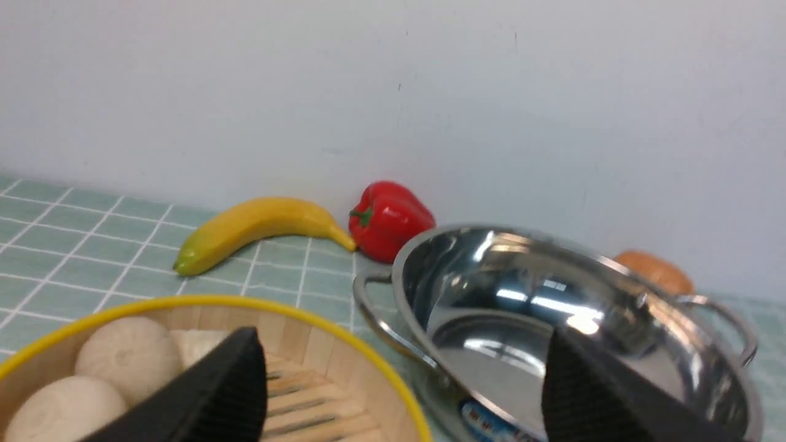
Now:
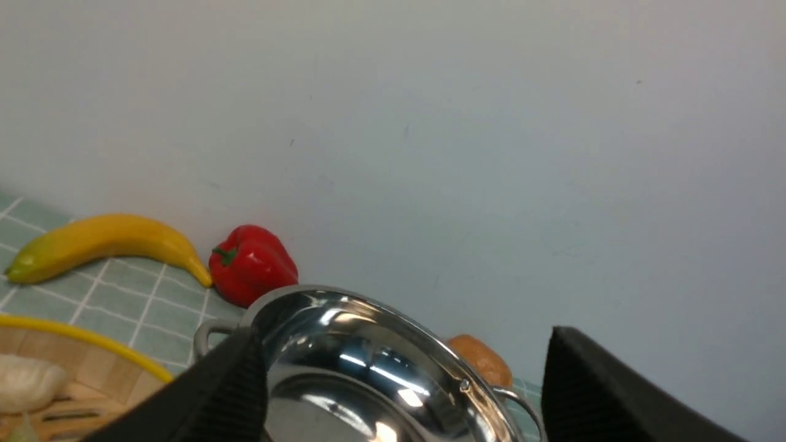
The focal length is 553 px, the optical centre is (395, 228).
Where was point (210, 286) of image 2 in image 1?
[355, 249]
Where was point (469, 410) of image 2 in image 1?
[654, 323]
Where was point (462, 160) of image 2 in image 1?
[586, 58]
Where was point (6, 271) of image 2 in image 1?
[174, 266]
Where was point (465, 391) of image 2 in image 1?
[644, 305]
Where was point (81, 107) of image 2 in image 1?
[201, 105]
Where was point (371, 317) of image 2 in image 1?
[522, 246]
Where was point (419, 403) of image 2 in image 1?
[593, 327]
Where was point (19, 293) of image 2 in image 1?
[189, 284]
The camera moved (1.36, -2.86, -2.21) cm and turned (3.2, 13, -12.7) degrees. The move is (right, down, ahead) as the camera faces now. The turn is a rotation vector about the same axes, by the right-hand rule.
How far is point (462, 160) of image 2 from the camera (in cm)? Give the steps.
In image 1: (586, 58)
Lens distortion: small
Corrected for the turn = (586, 58) rotated by (-3.2, -13, 12.7) degrees = (480, 129)
Shift in y = 129 − 160 = -31 px
Pixels from centre = 129 − 228 = -99 px
Depth = (focal length × move down − pixels from centre × move ahead) / shift = (553 × (-2.86) − (-99) × (-2.21)) / (-31) = (-1581.58 − 218.79) / (-31) = -1800.37 / (-31) = 58.1 cm
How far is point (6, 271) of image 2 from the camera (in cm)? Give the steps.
In image 1: (174, 266)
Lens distortion: small
Corrected for the turn = (174, 266) rotated by (-3.2, -13, 12.7) degrees = (4, 233)
Shift in y = 233 − 271 = -38 px
Pixels from centre = 233 − 228 = 5 px
Depth = (focal length × move down − pixels from centre × move ahead) / shift = (553 × (-2.86) − 5 × (-2.21)) / (-38) = (-1581.58 − (-11.05)) / (-38) = -1570.53 / (-38) = 41.3 cm
